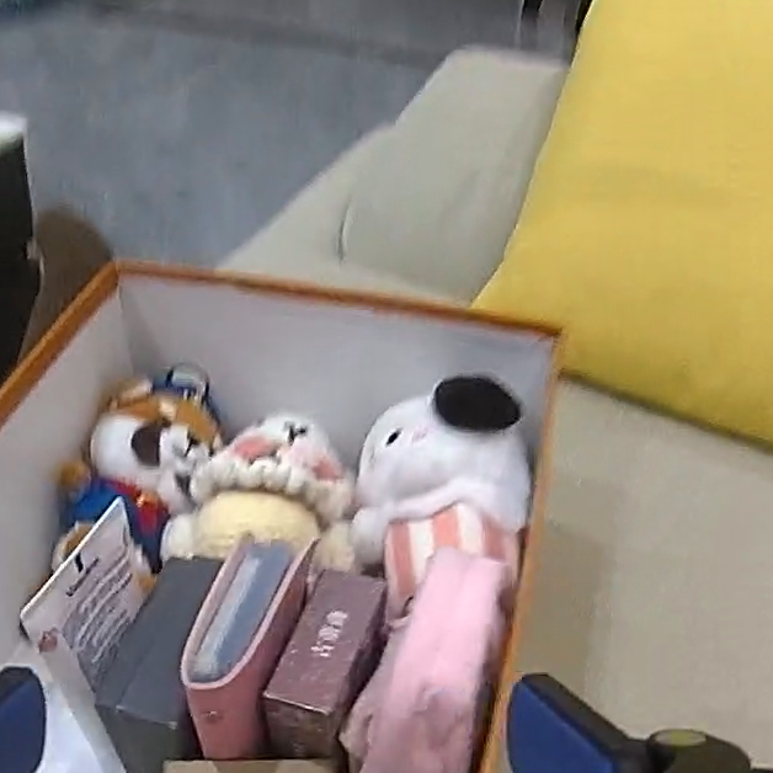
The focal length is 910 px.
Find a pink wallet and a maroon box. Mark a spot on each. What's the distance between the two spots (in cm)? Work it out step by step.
Pink wallet: pixel (241, 661), depth ≈ 28.1 cm
Maroon box: pixel (321, 661), depth ≈ 29.8 cm
Difference across the image ≈ 2.6 cm
Depth difference = 29.8 - 28.1 = 1.7 cm
Total distance = √(difference across the image² + depth difference²) = √(2.6² + 1.7²) = 3.1 cm
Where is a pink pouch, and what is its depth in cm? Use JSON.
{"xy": [426, 723], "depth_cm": 26.0}
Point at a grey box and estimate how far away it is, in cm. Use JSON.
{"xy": [155, 661], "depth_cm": 30.6}
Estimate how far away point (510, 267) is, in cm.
53.8
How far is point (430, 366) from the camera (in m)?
0.409
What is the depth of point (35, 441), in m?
0.389
